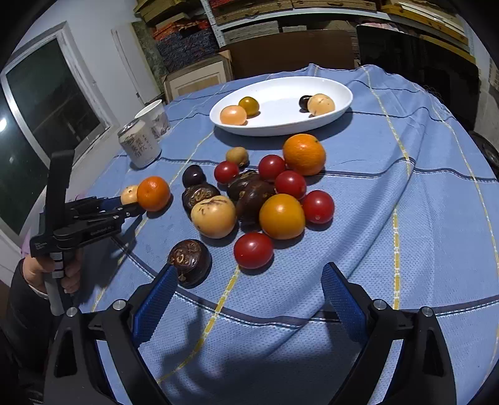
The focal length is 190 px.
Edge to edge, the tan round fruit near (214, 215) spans 39 millimetres.
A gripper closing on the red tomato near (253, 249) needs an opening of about 31 millimetres.
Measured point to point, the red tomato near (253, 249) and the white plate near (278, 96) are 352 millimetres apart.
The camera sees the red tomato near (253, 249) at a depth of 142 millimetres.
